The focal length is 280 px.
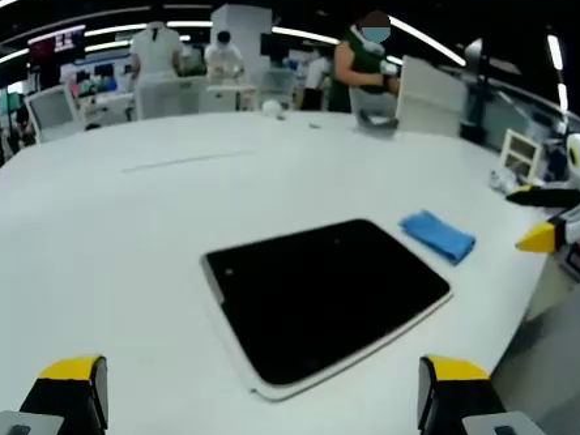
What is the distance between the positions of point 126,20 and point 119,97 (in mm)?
3443

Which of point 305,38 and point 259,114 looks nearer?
point 259,114

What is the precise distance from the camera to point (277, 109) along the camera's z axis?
43.57 inches

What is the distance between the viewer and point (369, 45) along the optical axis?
138.5 centimetres

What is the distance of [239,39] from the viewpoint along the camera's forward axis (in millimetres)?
4732

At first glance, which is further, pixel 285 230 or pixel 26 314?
pixel 285 230

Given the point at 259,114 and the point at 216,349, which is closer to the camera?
the point at 216,349

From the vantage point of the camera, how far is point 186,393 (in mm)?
146

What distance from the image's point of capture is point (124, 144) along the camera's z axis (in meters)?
0.652

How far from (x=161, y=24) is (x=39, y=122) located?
1.295 meters

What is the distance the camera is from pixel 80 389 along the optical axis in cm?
5.6

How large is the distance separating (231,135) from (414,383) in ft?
2.430

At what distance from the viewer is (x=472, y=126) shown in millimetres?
1775

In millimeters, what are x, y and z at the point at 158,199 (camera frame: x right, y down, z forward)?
(-192, -29, 378)

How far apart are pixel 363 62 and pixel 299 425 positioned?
1737 millimetres

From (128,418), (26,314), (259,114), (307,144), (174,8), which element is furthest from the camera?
(174,8)

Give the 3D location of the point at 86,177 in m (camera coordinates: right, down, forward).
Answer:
(-0.399, -0.090, 0.443)

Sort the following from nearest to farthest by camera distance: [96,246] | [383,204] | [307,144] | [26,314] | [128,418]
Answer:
[128,418] < [26,314] < [96,246] < [383,204] < [307,144]

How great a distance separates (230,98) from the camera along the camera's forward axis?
112.13 inches

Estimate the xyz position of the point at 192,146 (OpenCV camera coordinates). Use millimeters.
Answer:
(-232, -175, 633)

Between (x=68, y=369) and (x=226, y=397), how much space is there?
11.3cm

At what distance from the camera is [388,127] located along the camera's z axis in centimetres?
93.6

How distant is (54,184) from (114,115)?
2.367 m
